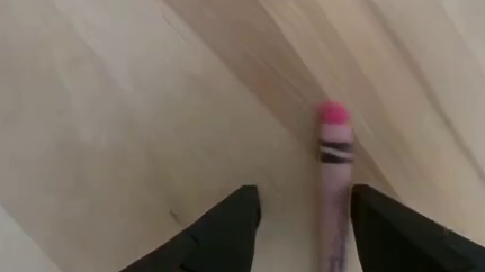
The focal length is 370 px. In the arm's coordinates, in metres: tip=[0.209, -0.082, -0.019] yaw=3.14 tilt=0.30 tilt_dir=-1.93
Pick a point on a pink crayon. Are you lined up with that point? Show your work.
Pink crayon: pixel (337, 132)
Going straight down, the gripper lands at: (307, 196)
Offset right in the picture ≈ 0.005 m
Offset up in the picture ≈ 0.020 m
Picture right, in the arm's axes = (cos(yaw), sin(yaw)) = (cos(3.14), sin(3.14)) = (-1.000, 0.002)
Picture up, in the arm's axes = (-sin(yaw), cos(yaw)) = (-0.002, -1.000)
Move = offset right × picture right + offset up × picture up = 0.005 × (-1.000, 0.002) + 0.020 × (-0.002, -1.000) = (-0.005, -0.020) m
New position = tip + move = (0.209, -0.082) + (-0.005, -0.020) = (0.204, -0.102) m
Length of the move = √((-0.005)² + (-0.020)²) = 0.021 m
Lined up (within 0.02 m)? 0.021 ≥ 0.02, so no
